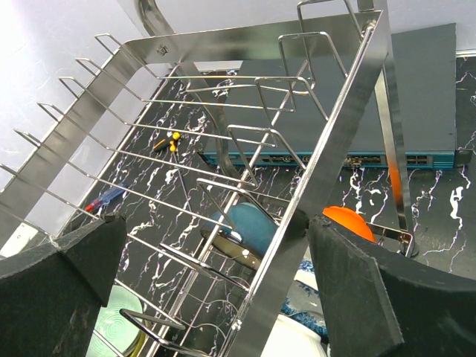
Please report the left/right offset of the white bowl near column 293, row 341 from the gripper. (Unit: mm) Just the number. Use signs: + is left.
-70

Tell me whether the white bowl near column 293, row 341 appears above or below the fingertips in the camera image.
below

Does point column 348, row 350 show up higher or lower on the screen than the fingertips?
lower

